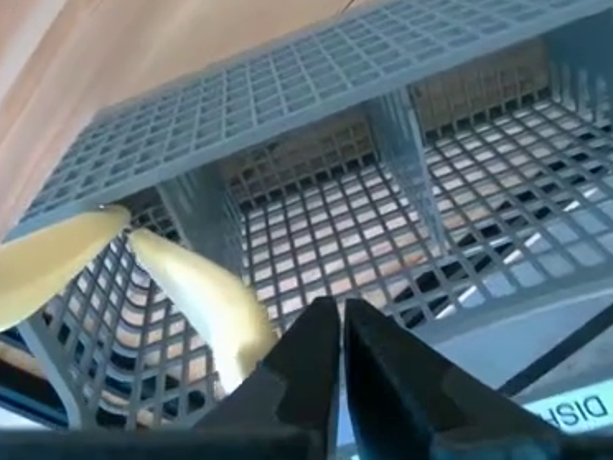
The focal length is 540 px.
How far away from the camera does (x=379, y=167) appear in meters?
0.312

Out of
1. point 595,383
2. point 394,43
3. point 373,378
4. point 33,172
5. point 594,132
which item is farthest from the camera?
point 33,172

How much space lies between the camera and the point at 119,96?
11.38 inches

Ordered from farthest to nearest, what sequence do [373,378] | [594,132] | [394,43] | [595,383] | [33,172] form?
[33,172] → [594,132] → [394,43] → [595,383] → [373,378]

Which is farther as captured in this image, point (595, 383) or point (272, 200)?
point (272, 200)

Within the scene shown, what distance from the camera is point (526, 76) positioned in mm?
306

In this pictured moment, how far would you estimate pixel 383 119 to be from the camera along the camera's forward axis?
0.248 m

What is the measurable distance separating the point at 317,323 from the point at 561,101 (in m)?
0.264

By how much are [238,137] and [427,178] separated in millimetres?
78

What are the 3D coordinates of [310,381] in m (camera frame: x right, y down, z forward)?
(0.000, 0.020, 0.070)

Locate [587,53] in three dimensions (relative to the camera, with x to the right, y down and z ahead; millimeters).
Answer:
(134, -84, 259)

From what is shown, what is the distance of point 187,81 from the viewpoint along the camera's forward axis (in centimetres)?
27.9

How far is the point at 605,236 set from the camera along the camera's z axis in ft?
0.699

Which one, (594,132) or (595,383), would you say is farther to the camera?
(594,132)

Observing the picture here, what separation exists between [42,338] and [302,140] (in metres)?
0.179

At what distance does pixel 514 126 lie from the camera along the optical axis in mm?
303

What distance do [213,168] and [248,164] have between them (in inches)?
0.92

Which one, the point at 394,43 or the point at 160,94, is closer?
the point at 394,43

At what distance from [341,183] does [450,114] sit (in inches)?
2.92

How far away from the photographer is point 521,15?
0.556 feet

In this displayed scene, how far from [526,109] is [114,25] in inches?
8.99

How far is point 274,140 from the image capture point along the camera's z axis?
30.8cm

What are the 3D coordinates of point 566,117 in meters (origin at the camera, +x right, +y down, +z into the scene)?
(0.138, -0.060, 0.289)
